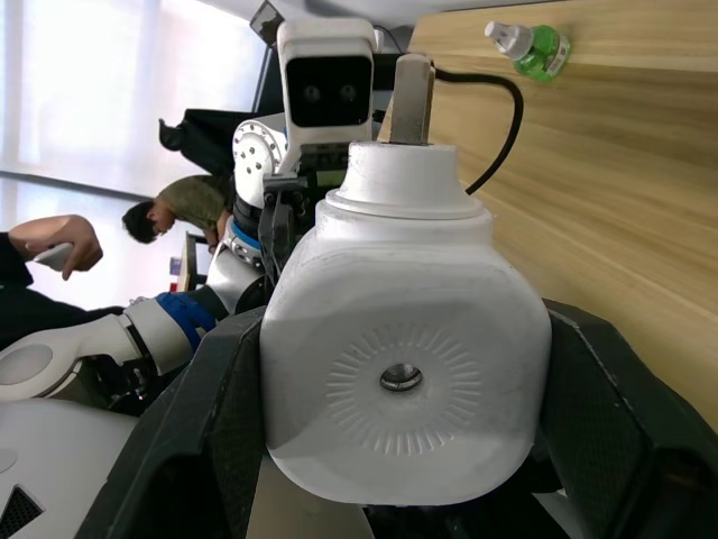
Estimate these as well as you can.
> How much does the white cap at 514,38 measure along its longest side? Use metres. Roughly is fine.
0.04 metres
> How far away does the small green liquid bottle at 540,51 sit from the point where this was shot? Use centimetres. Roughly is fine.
39 centimetres
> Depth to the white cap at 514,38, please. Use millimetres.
382 millimetres
